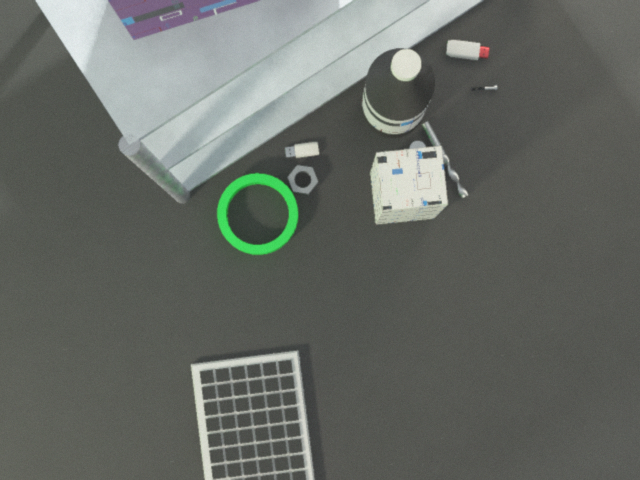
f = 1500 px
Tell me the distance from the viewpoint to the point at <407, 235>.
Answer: about 6.0 feet
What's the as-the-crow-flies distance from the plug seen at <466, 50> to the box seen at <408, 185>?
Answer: about 0.9 feet
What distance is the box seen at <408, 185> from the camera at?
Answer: about 5.3 feet
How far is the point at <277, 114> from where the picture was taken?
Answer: about 6.0 feet
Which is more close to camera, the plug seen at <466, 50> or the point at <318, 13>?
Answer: the point at <318, 13>
